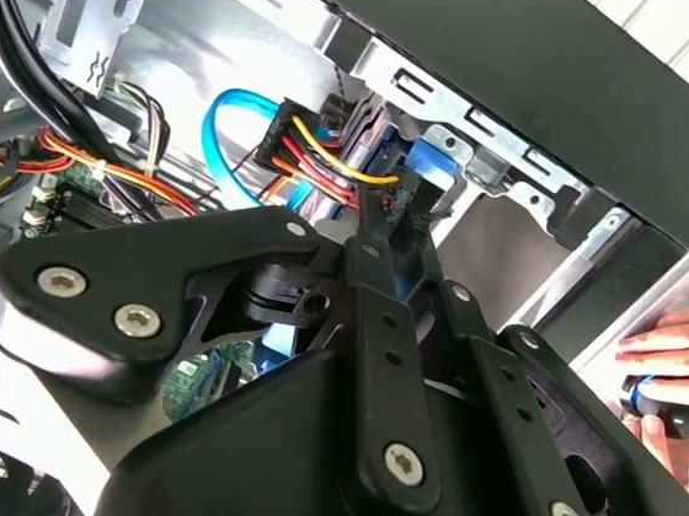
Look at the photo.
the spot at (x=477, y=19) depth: 5.0 in
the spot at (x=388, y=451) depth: 2.5 in
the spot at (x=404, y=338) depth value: 3.5 in
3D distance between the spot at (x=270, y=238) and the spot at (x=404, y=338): 1.5 in
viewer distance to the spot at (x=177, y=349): 2.8 in
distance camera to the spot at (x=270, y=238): 4.2 in
